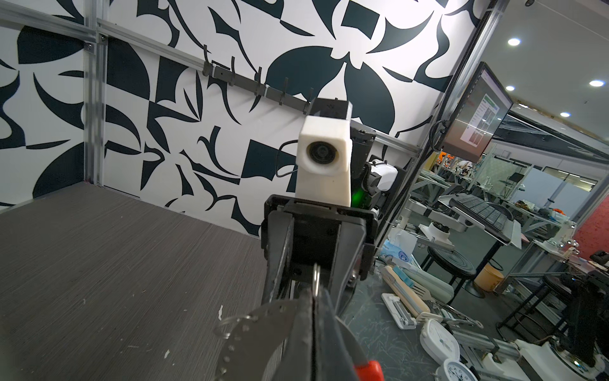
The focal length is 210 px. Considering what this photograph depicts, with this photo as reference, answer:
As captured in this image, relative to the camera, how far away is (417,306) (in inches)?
25.23

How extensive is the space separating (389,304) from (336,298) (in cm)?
64.9

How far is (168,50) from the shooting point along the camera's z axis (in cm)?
60.6

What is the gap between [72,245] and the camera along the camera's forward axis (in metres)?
0.491

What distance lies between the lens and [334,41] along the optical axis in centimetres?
62.2

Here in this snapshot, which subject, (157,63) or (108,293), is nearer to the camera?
(108,293)

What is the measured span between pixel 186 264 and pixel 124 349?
0.201 metres

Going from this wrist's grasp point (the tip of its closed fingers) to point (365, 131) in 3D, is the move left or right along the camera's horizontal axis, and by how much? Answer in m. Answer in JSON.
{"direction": "right", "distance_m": 0.058}

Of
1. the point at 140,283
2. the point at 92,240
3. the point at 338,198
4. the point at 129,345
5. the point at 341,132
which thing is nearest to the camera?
the point at 341,132

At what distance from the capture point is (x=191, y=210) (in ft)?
2.580

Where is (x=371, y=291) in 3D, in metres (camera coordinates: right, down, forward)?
(0.194, 0.336, 0.698)

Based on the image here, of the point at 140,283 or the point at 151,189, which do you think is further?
the point at 151,189

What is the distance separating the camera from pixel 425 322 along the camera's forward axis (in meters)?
0.628

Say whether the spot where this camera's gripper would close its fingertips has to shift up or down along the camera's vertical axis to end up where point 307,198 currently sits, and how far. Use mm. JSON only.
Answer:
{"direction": "up", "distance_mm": 38}

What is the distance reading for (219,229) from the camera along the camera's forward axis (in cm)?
71.3

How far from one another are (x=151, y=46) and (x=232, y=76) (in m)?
0.238

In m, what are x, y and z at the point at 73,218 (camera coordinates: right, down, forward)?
(-0.622, 0.090, 0.552)

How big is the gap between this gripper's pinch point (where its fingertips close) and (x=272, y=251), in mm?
58

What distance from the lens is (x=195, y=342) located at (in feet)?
1.346

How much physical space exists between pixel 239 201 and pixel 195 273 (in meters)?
0.284

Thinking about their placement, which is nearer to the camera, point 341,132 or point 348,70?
point 341,132

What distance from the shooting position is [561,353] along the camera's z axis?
61.0 cm

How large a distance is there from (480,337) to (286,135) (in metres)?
0.850

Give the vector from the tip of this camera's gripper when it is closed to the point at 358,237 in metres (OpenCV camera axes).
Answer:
(0.035, -0.013, 0.062)

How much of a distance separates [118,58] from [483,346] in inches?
53.51

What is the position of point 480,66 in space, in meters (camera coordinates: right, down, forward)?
(0.399, -0.257, 0.504)

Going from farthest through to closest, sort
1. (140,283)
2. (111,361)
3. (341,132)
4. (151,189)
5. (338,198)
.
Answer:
(151,189)
(140,283)
(111,361)
(338,198)
(341,132)
